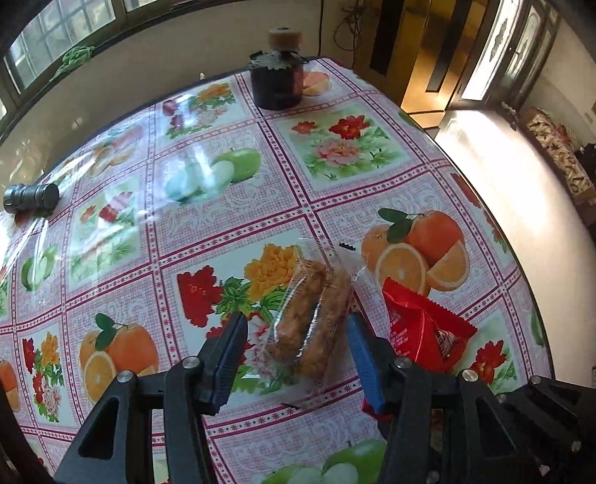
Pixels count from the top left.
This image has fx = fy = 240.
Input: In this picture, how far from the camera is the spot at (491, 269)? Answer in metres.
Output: I'd estimate 0.140 metres.
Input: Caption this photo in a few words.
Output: Robot gripper reaching over packaged snacks
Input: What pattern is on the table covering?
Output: It has a grid of squares printed with fruit and flowers.
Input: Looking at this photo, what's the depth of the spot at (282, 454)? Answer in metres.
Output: I'd estimate 0.095 metres.
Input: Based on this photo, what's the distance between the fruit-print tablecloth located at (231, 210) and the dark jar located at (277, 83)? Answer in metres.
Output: Best guess: 0.137 metres.
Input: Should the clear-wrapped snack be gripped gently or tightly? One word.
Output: Gently
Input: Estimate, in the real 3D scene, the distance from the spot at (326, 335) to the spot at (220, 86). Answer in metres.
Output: Approximately 0.294 metres.
